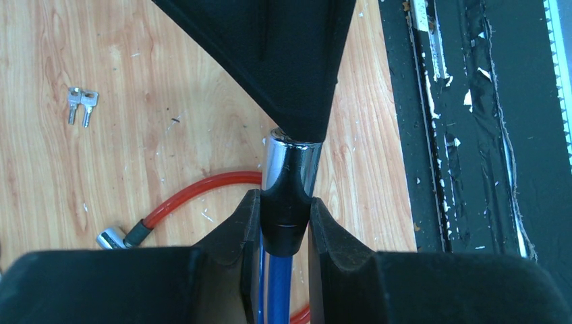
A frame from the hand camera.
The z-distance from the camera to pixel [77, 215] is 32.7 centimetres.
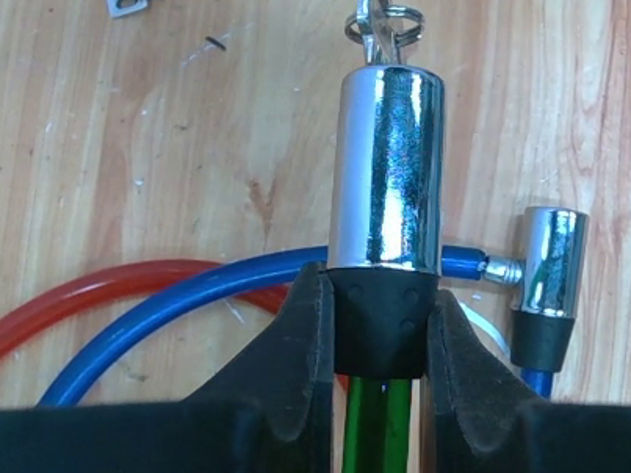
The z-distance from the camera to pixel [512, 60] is 26.9 centimetres.
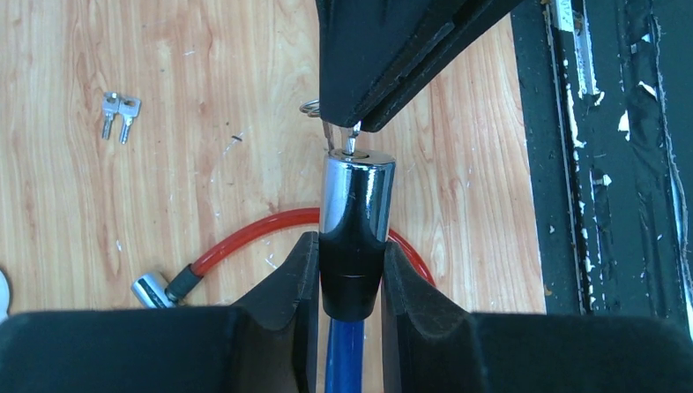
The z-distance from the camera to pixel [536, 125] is 28.8 centimetres.
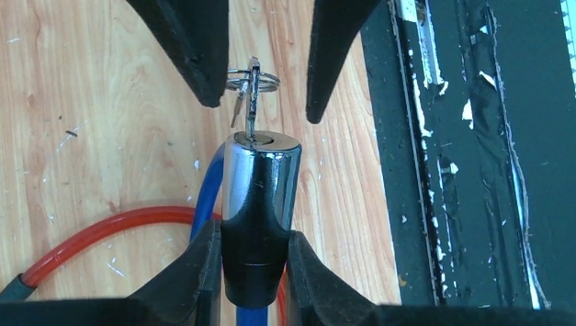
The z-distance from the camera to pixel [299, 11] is 31.2 centimetres.
